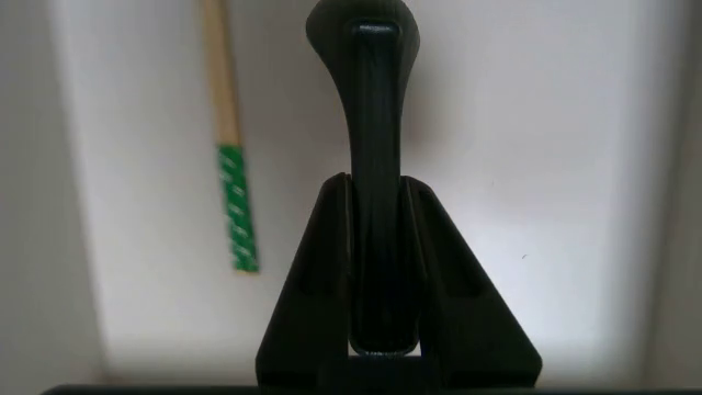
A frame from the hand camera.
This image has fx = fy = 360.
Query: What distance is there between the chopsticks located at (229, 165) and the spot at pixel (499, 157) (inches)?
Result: ~6 inches
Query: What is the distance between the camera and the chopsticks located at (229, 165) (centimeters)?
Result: ~21 centimeters
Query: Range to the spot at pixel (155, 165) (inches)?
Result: ~8 inches
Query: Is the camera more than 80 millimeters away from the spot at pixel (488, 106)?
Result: Yep
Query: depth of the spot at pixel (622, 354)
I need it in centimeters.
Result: ~20 centimeters
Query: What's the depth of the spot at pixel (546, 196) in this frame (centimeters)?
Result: ~19 centimeters
